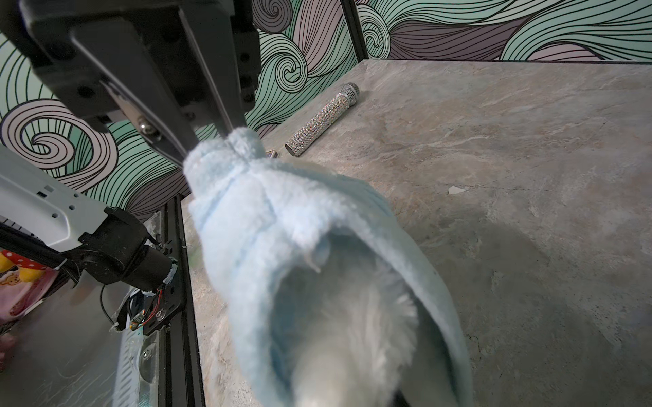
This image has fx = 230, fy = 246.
1. More than 6.4 centimeters between the camera and point (83, 44)?
(A) No
(B) Yes
(B)
2. What distance separates point (512, 49) from point (63, 122)?
(A) 95.9 centimeters
(B) 163.1 centimeters
(A)
3. Tell me how far into the scene point (63, 122) sits, measured from the camera.
(A) 49.7 centimeters
(B) 79.1 centimeters
(A)
4. Depth to point (512, 49), please.
(A) 46.7 centimeters
(B) 32.3 centimeters
(A)
5. Where along the depth axis is point (505, 154), counting from the camera?
(A) 53.0 centimeters
(B) 31.8 centimeters
(B)
6. Find the distance between point (571, 344) and the camera.
(A) 36.2 centimeters
(B) 18.2 centimeters
(C) 142.0 centimeters
(D) 71.7 centimeters
(B)
